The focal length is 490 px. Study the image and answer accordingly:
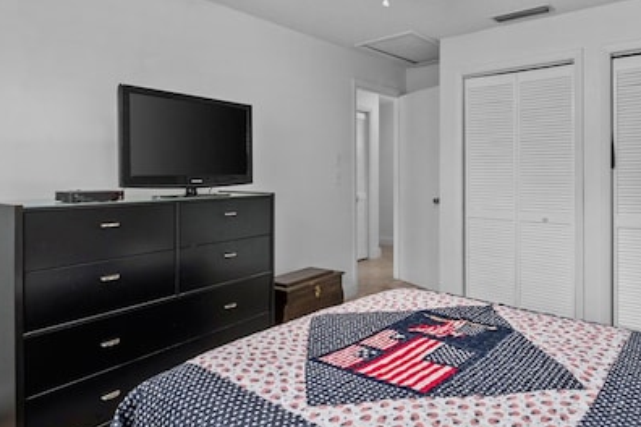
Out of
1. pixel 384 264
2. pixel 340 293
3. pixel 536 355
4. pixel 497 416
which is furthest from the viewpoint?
pixel 384 264

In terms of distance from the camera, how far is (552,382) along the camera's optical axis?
1254 millimetres

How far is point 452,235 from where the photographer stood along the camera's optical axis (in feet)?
13.8

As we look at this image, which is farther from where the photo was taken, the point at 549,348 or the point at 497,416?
the point at 549,348

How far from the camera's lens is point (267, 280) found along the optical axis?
3224 mm

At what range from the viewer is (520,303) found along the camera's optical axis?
3.82 metres

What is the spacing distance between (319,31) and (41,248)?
2.72 meters

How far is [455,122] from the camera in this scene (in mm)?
4103

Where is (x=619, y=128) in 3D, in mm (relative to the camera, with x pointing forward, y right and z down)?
(3178, 2129, -602)

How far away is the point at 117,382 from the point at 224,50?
2.26m

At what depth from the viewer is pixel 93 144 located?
301 centimetres

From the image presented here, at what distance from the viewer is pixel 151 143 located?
2744mm

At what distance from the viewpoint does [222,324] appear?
9.71 ft

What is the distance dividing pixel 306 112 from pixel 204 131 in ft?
4.56

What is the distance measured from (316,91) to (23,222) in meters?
2.65

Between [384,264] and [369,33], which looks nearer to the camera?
[369,33]

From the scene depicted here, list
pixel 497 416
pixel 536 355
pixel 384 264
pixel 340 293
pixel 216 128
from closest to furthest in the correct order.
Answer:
pixel 497 416 → pixel 536 355 → pixel 216 128 → pixel 340 293 → pixel 384 264

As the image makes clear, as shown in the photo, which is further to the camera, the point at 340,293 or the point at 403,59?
the point at 403,59

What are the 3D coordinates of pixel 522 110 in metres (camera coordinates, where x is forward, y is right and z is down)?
(3.68, 1.62, -0.82)

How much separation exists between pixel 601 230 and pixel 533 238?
21.0 inches

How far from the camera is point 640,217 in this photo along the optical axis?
3122mm

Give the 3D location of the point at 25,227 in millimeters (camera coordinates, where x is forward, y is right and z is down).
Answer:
(2151, -1150, 46)

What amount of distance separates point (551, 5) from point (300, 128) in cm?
217
